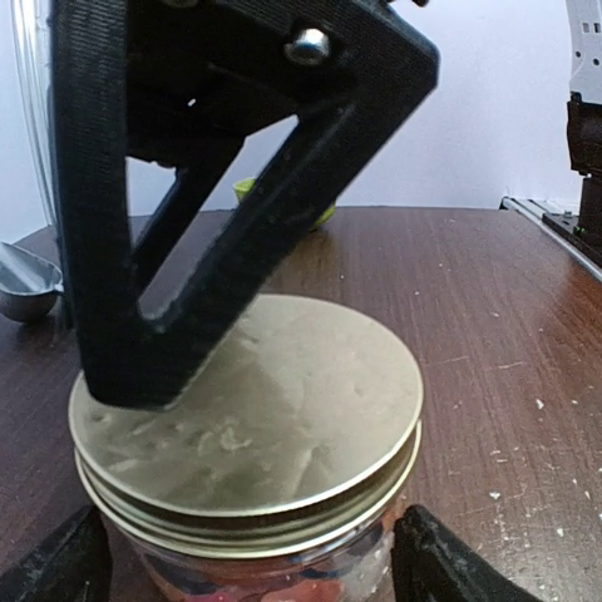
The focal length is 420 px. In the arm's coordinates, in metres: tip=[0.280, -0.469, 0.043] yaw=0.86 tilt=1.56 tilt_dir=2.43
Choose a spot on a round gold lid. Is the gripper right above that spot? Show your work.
Round gold lid: pixel (304, 401)
Spot straight below the gripper: (250, 532)
Error right in the image ≈ 0.015 m
Error up in the image ≈ 0.002 m
Image right, in the arm's axes = (cos(yaw), sin(yaw)) = (cos(0.86), sin(0.86)) = (0.652, 0.758)
Image up, in the arm's axes = (-sin(yaw), cos(yaw)) = (-0.758, 0.652)
Move = error right × image right + error up × image up = 0.015 × (0.652, 0.758) + 0.002 × (-0.758, 0.652) = (0.008, 0.013) m
Target = tip + move = (0.280, -0.469) + (0.008, 0.013) = (0.288, -0.456) m
Distance to move = √(0.008² + 0.013²) = 0.015 m
Lined up (within 0.02 m)? 0.015 < 0.02, so yes
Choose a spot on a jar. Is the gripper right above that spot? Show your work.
Jar: pixel (253, 492)
Spot straight below the gripper: (250, 532)
Error right in the image ≈ 0.005 m
Error up in the image ≈ -0.018 m (measured parallel to the ground, though from here the point appears above the landing spot)
Image right, in the arm's axes = (cos(yaw), sin(yaw)) = (cos(0.86), sin(0.86)) = (0.652, 0.758)
Image up, in the arm's axes = (-sin(yaw), cos(yaw)) = (-0.758, 0.652)
Move = error right × image right + error up × image up = 0.005 × (0.652, 0.758) + (-0.018) × (-0.758, 0.652) = (0.017, -0.008) m
Target = tip + move = (0.280, -0.469) + (0.017, -0.008) = (0.297, -0.477) m
Distance to move = √(0.017² + (-0.008)²) = 0.019 m
Lined up (within 0.02 m)? 0.019 < 0.02, so yes
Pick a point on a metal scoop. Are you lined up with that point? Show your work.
Metal scoop: pixel (16, 281)
Spot straight below the gripper: (250, 532)
Error right in the image ≈ -0.189 m
Error up in the image ≈ 0.224 m
Image right, in the arm's axes = (cos(yaw), sin(yaw)) = (cos(0.86), sin(0.86)) = (0.652, 0.758)
Image up, in the arm's axes = (-sin(yaw), cos(yaw)) = (-0.758, 0.652)
Move = error right × image right + error up × image up = -0.189 × (0.652, 0.758) + 0.224 × (-0.758, 0.652) = (-0.293, 0.003) m
Target = tip + move = (0.280, -0.469) + (-0.293, 0.003) = (-0.013, -0.466) m
Distance to move = √((-0.293)² + 0.003²) = 0.293 m
Lined up (within 0.02 m)? 0.293 ≥ 0.02, so no
